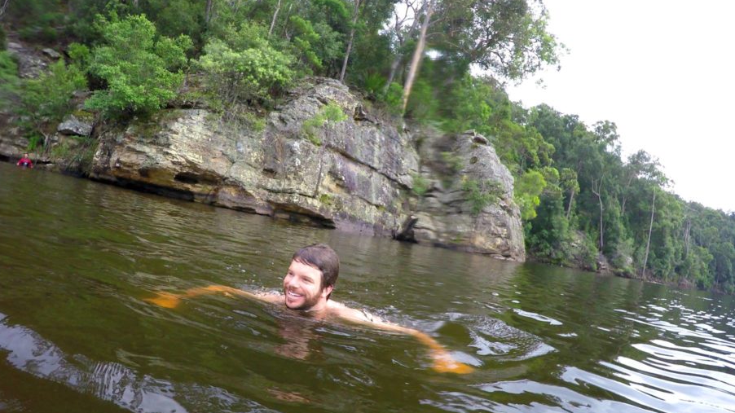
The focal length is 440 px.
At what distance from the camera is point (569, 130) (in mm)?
51181

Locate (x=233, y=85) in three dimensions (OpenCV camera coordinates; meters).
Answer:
(-5.95, -5.35, 19.63)

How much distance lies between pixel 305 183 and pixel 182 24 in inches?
434

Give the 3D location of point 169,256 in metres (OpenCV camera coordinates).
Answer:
(-2.34, 0.59, 5.17)

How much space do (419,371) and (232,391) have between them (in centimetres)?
136

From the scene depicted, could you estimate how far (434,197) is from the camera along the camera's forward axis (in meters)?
26.1

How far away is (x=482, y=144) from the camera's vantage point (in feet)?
92.2

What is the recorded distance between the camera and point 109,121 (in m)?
18.9

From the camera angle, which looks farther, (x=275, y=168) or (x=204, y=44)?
(x=204, y=44)

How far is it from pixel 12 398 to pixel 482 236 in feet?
81.9

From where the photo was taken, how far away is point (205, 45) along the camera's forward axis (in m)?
20.4

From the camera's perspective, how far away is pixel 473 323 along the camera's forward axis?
4.91m

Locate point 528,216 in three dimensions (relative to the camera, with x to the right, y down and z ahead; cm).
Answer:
(1235, 76, 3378)

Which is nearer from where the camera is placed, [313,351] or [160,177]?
[313,351]

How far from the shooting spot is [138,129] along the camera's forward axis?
1765 cm

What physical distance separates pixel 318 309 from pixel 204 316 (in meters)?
0.99

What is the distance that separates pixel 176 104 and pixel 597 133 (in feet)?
151

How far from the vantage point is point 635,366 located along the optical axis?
422cm

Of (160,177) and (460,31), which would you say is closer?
(160,177)

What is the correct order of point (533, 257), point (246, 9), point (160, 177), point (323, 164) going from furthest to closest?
point (533, 257), point (246, 9), point (323, 164), point (160, 177)

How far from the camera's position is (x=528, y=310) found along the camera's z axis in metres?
6.62

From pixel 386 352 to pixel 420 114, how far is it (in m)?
26.4

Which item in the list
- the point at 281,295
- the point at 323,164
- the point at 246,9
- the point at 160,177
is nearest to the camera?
the point at 281,295
